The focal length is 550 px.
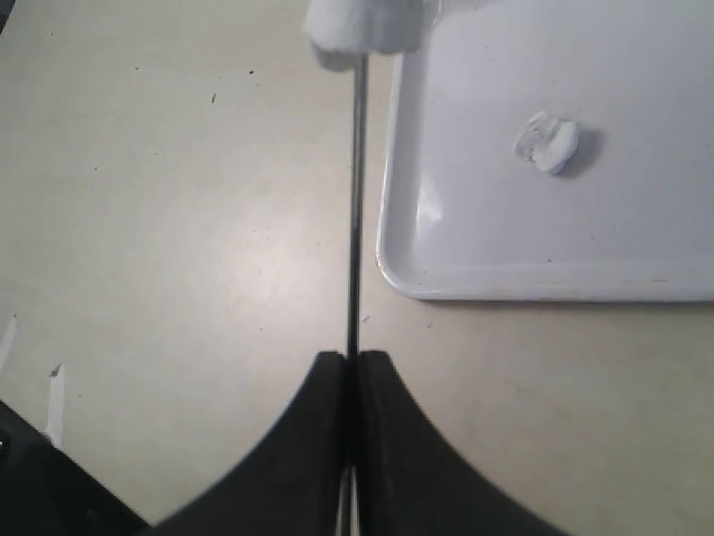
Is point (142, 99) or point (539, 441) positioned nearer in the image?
point (539, 441)

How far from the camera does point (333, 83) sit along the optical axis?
379 millimetres

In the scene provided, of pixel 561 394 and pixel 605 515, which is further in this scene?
pixel 561 394

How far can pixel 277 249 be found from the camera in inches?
14.19

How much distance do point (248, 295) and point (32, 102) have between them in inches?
18.88

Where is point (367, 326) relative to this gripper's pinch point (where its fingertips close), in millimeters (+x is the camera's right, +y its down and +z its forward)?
(7, 13, 183)

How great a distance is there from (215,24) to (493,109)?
298 mm

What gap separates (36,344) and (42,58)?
15.27 inches

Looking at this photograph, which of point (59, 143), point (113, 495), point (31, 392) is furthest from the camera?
point (59, 143)

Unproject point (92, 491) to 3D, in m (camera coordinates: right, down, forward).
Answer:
(-0.184, 0.172, 0.388)

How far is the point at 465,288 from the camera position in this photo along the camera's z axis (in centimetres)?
26.9

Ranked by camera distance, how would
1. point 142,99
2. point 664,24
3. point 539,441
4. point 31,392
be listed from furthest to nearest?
point 142,99
point 31,392
point 664,24
point 539,441

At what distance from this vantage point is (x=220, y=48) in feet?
1.545

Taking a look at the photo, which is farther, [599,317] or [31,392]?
[31,392]

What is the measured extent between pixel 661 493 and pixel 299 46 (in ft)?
1.155

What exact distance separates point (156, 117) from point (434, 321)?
34.0 centimetres

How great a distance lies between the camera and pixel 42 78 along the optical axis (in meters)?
0.666

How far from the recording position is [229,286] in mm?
375

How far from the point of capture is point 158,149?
476 mm

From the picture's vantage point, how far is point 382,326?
0.298m

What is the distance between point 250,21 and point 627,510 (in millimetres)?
423

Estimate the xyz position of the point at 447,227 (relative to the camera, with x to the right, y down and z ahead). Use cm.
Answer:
(5.0, -1.0, 29.4)

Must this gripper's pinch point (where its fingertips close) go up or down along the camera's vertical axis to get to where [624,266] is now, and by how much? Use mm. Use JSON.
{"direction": "up", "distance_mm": 23}

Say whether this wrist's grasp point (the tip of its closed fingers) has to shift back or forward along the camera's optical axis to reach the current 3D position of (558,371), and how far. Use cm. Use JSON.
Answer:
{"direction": "forward", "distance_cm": 12.2}

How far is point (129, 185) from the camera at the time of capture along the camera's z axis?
485 millimetres

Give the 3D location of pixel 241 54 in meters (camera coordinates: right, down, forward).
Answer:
(-0.093, -0.156, 0.451)

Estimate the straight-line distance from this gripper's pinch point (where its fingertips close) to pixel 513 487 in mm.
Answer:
154
